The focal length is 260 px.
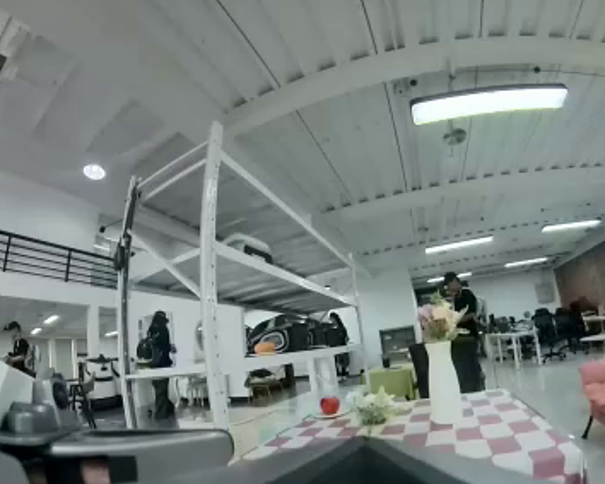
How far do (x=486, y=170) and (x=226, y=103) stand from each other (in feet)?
9.494

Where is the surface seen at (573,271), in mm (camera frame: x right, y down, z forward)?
(6020, 230, 3868)

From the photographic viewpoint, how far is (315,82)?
1.850m

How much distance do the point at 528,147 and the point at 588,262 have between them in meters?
3.932

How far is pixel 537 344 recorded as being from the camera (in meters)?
3.418

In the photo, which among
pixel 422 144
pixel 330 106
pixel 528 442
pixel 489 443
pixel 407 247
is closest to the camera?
pixel 528 442

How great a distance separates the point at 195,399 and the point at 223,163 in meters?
4.600

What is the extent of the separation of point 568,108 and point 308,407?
140.45 inches

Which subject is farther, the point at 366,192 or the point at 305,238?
the point at 366,192

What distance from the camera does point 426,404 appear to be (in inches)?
28.78

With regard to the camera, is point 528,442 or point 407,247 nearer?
point 528,442

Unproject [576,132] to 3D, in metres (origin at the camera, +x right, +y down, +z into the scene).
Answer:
(2.827, -1.483, 1.889)

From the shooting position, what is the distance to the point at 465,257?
5.104m

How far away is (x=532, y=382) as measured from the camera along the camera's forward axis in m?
2.413

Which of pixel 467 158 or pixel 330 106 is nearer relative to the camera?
pixel 330 106

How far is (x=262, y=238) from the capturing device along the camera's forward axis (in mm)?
1931

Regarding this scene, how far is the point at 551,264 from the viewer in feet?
14.437

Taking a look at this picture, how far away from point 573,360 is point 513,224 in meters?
3.028

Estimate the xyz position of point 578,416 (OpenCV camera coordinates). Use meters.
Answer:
(2.425, 1.422, 1.087)

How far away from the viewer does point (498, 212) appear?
3690 mm

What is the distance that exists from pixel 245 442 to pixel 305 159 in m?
2.537

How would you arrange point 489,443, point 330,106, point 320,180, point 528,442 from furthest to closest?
point 320,180 > point 330,106 > point 489,443 > point 528,442

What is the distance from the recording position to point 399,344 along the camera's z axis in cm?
515.7
